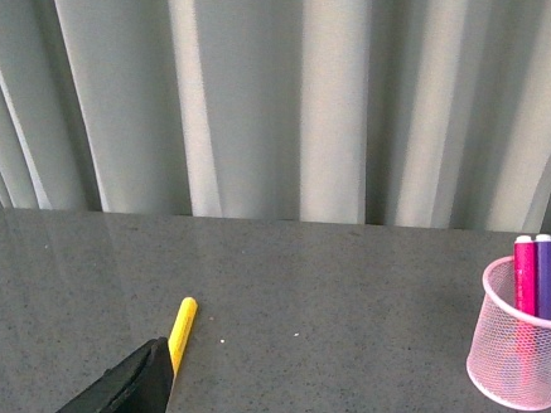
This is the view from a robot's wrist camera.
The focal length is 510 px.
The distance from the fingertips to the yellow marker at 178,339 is 38 cm.
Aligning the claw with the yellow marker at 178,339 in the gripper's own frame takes 14 cm left and 22 cm down.
